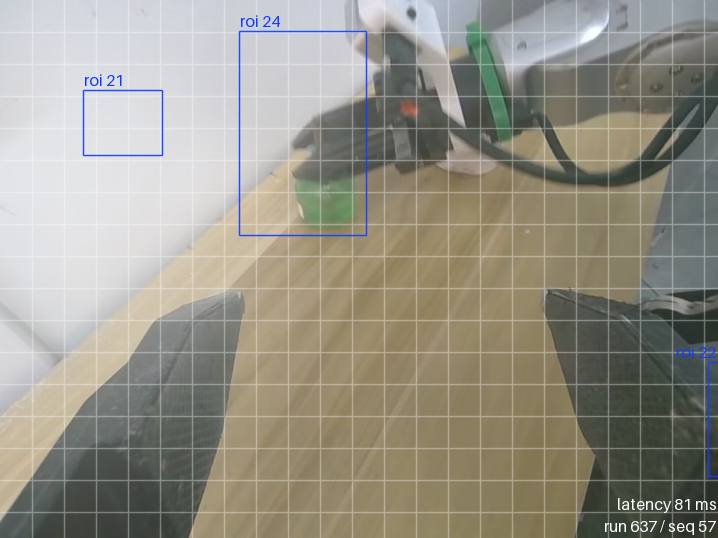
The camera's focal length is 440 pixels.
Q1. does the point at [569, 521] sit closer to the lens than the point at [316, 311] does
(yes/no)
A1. yes

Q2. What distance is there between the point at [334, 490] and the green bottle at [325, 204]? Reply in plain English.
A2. Roughly 179 millimetres.

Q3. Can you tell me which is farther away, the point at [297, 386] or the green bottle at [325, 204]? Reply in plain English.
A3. The green bottle at [325, 204], it's more distant.

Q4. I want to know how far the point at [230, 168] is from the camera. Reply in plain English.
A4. The camera is 338 millimetres from the point at [230, 168].

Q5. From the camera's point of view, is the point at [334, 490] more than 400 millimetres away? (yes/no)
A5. no

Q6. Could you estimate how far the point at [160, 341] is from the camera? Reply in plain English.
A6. Roughly 73 millimetres.

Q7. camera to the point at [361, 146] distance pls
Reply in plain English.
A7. Estimated at 268 millimetres.

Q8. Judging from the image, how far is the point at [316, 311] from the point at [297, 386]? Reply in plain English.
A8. Roughly 50 millimetres in a straight line.

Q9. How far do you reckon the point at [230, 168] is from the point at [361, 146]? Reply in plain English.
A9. It's about 122 millimetres.

